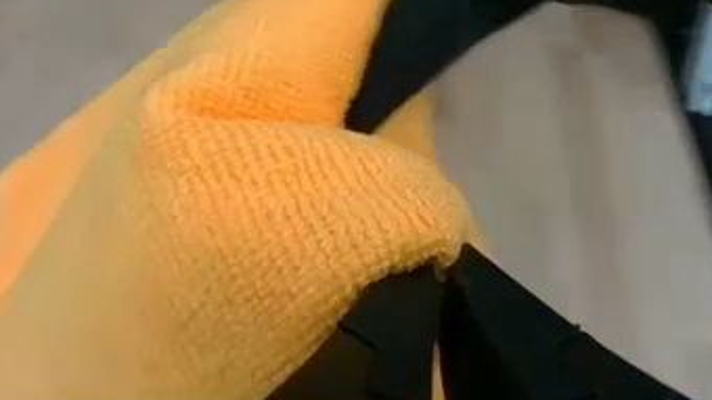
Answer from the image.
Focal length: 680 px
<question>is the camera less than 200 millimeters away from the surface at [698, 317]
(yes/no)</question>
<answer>no</answer>
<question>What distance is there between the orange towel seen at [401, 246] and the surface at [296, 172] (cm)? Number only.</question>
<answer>1.8</answer>
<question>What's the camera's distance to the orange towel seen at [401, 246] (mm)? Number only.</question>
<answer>93</answer>
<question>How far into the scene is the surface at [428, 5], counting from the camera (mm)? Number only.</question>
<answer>131</answer>
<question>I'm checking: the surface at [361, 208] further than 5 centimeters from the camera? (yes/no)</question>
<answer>yes</answer>
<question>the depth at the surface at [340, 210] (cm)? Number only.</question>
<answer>9.3</answer>
